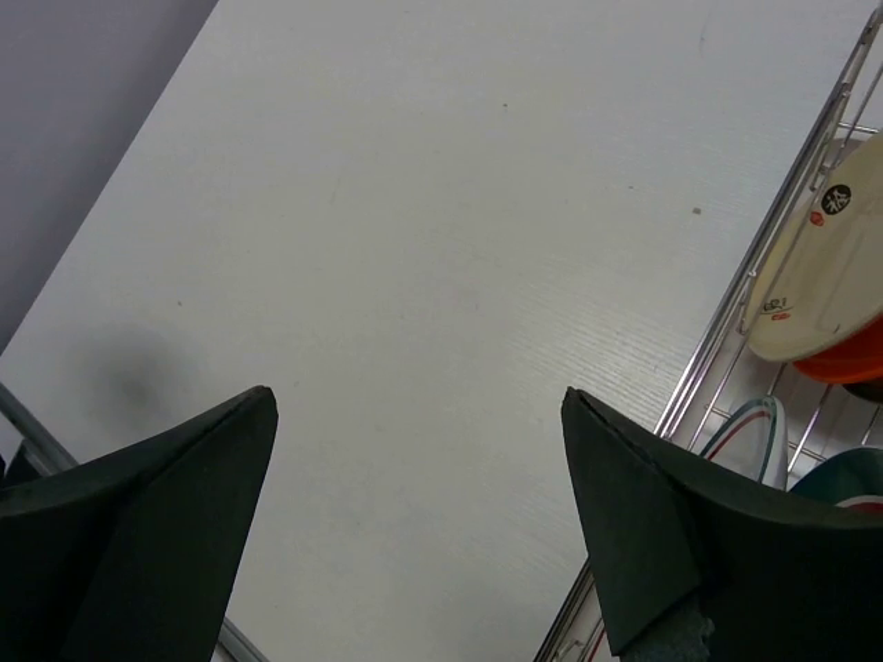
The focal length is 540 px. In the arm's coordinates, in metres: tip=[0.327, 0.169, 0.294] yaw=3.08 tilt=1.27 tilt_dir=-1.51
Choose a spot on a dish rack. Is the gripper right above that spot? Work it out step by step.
Dish rack: pixel (829, 421)
Spot straight below the gripper: (576, 486)
Error right in the image ≈ 0.161 m
Error up in the image ≈ 0.032 m
Image right, in the arm's axes = (cos(yaw), sin(yaw)) = (cos(3.08), sin(3.08)) = (-0.998, 0.062)
Image up, in the arm's axes = (-sin(yaw), cos(yaw)) = (-0.062, -0.998)
Move = error right · image right + error up · image up = 0.161 · (-0.998, 0.062) + 0.032 · (-0.062, -0.998) = (-0.163, -0.022) m
Goal = tip + move = (0.327, 0.169) + (-0.163, -0.022) = (0.164, 0.147) m
Length of the move = √((-0.163)² + (-0.022)²) = 0.164 m
Lined up (within 0.02 m)? 0.164 ≥ 0.02, so no
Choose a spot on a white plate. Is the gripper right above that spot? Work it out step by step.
White plate: pixel (825, 295)
Spot straight below the gripper: (576, 486)
Error right in the image ≈ 0.149 m
Error up in the image ≈ 0.079 m
Image right, in the arm's axes = (cos(yaw), sin(yaw)) = (cos(3.08), sin(3.08)) = (-0.998, 0.062)
Image up, in the arm's axes = (-sin(yaw), cos(yaw)) = (-0.062, -0.998)
Move = error right · image right + error up · image up = 0.149 · (-0.998, 0.062) + 0.079 · (-0.062, -0.998) = (-0.154, -0.070) m
Goal = tip + move = (0.327, 0.169) + (-0.154, -0.070) = (0.173, 0.099) m
Length of the move = √((-0.154)² + (-0.070)²) = 0.169 m
Lined up (within 0.02 m)? 0.169 ≥ 0.02, so no
